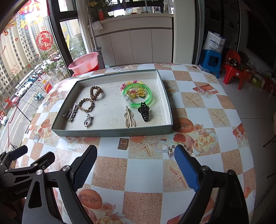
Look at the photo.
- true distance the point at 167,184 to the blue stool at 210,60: 179.1 centimeters
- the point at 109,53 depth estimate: 137.0 centimeters
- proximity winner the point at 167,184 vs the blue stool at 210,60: the point at 167,184
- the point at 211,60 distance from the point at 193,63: 36.1 centimeters
